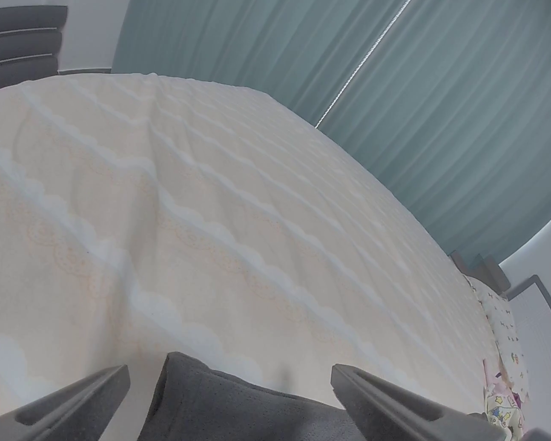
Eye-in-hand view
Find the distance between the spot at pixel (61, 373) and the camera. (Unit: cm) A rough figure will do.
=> About 5 cm
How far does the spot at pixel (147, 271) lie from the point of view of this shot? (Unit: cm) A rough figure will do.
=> About 11 cm
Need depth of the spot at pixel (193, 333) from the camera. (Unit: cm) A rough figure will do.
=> About 10 cm
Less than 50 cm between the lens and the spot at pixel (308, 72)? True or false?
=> False
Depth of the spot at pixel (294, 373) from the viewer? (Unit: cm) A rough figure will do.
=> About 12 cm
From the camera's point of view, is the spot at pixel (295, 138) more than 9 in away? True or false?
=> True
